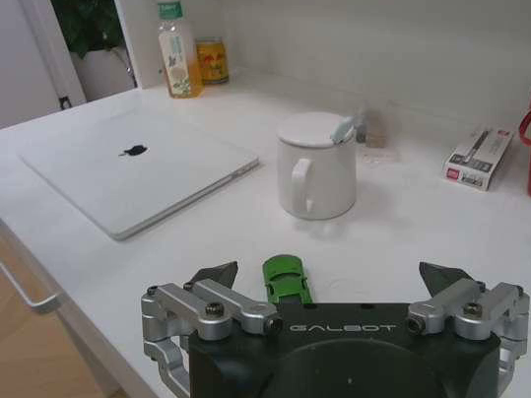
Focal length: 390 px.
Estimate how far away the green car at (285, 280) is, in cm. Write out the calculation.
Real size ≈ 3.5 cm
Edge pixels: (265, 285), (305, 277)
Apparent size = √((305 - 265)² + (285 - 277)²) = 41 px
Depth = focal length × real size / apparent size = 390 × 3.5 / 41 = 33.3 cm
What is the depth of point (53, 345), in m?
1.092
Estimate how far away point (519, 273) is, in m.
0.362
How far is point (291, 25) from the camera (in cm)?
78.3
